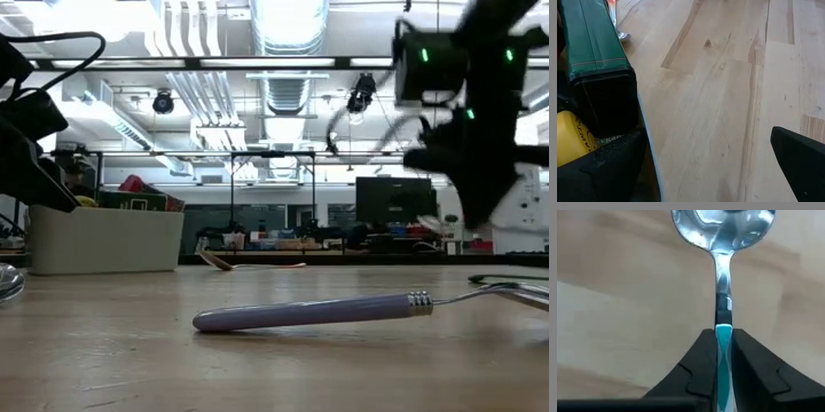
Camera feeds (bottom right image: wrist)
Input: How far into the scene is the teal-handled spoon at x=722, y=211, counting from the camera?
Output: Its depth is about 10.0 cm.
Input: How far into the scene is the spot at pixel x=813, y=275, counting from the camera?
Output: Its depth is about 17.5 cm.
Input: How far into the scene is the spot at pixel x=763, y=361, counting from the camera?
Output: Its depth is about 7.8 cm.
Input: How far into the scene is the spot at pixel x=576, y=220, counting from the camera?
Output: Its depth is about 16.0 cm.
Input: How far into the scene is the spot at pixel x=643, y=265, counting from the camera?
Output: Its depth is about 16.5 cm.
